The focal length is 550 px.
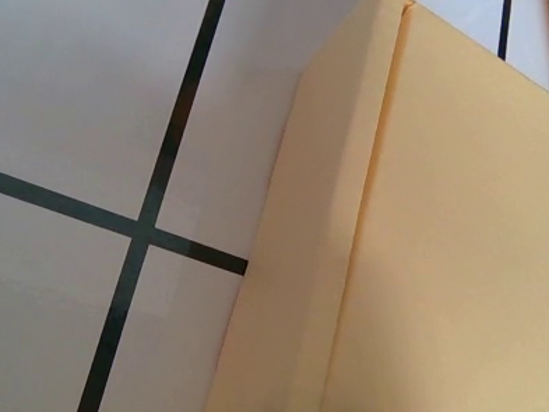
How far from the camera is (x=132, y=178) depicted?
125 millimetres

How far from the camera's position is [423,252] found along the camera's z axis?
10.5 cm

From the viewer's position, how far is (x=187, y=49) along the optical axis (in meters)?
0.139

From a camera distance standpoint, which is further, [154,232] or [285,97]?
[285,97]

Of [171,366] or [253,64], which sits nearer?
[171,366]

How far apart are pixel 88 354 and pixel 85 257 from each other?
0.020 m

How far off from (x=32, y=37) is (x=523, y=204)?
112mm

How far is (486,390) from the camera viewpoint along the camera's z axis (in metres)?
0.104

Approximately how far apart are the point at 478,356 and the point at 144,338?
0.226 feet

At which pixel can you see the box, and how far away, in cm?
(524, 284), 11.4 cm

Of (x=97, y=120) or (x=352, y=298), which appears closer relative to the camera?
(x=352, y=298)

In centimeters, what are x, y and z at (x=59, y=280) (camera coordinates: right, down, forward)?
(-4.4, 1.5, 11.3)

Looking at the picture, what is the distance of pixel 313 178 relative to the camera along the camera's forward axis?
0.113m

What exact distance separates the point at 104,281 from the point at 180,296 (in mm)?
17

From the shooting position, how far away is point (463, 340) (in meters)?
0.104

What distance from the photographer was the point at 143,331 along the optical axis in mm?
118

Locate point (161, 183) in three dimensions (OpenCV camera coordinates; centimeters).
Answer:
(-2.6, -0.5, 12.7)

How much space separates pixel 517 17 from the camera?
20.4cm
